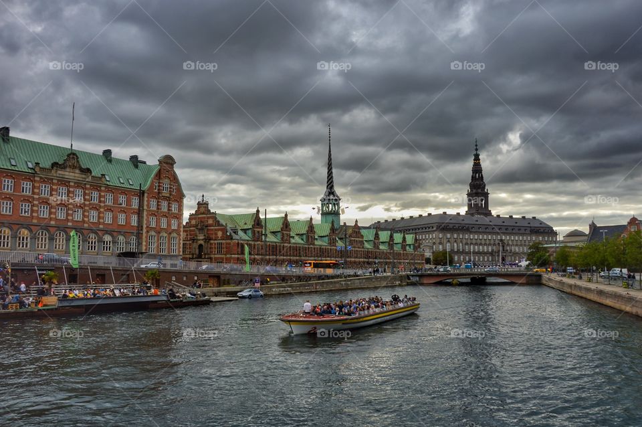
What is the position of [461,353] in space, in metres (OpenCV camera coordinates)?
(11.25, 11.20, 40.19)

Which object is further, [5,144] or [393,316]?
[5,144]

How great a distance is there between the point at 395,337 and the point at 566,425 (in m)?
24.3

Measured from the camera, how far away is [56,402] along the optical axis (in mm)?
26250

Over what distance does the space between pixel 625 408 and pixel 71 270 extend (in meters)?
69.1

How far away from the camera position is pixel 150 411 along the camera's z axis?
2536 cm

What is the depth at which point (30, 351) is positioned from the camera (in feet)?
122

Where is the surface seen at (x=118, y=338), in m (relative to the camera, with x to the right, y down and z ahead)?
(-17.30, 10.72, 43.00)

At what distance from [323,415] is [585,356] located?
81.2ft

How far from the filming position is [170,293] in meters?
70.4

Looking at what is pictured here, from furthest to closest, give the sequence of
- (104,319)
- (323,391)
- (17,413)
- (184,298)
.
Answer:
1. (184,298)
2. (104,319)
3. (323,391)
4. (17,413)

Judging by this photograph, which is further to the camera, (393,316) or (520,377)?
(393,316)

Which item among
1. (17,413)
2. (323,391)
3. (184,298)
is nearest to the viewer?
(17,413)

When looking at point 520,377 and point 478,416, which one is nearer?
point 478,416

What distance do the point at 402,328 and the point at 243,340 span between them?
18.4 meters

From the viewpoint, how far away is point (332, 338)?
47.1 meters

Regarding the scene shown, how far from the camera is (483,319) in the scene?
61.7 m

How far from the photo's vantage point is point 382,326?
184ft

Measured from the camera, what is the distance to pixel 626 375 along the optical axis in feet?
109

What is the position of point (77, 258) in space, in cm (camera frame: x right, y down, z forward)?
(-3317, 607, 6862)

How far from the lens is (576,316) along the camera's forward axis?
206 ft

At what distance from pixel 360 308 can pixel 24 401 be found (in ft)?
110

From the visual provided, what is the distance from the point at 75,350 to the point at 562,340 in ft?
136
